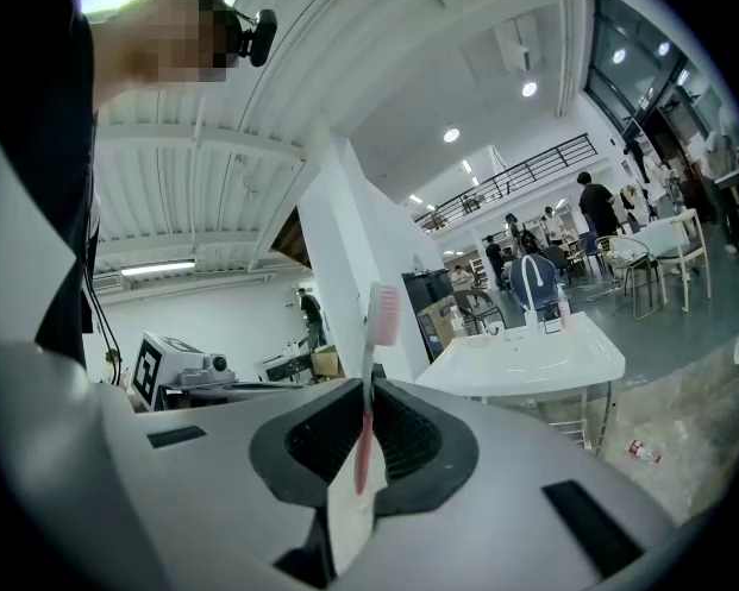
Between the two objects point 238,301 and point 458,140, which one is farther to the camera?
point 458,140

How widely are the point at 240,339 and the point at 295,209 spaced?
2891 millimetres

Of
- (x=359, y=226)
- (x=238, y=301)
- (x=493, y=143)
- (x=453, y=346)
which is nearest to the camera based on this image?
(x=453, y=346)

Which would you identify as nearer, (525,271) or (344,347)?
(525,271)

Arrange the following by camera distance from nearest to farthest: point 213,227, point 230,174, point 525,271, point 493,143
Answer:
point 525,271, point 230,174, point 213,227, point 493,143

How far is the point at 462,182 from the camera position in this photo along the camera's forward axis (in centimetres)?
551.4

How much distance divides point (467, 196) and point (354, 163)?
601.8 centimetres

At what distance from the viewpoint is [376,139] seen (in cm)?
397.3

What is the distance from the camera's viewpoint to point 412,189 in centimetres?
567.9

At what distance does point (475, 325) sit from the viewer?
234.2cm

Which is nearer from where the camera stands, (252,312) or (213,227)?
(213,227)

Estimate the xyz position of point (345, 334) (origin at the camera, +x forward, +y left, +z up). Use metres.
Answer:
(1.808, 0.244, -0.403)

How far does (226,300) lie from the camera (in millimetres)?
3299

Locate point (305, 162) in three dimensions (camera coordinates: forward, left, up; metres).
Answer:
(1.464, 0.632, 1.305)

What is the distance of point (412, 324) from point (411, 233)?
10.299 ft

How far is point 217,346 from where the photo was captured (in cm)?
294.2

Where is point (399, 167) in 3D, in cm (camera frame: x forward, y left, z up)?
(555.2, -105.9, 459.0)

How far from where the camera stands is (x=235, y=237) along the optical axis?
2.365 metres

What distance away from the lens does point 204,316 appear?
292.3 centimetres

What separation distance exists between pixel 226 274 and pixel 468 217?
703.0 centimetres

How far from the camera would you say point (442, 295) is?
7.111 ft

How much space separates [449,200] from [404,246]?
4.252 meters

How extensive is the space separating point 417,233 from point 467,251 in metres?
2.678
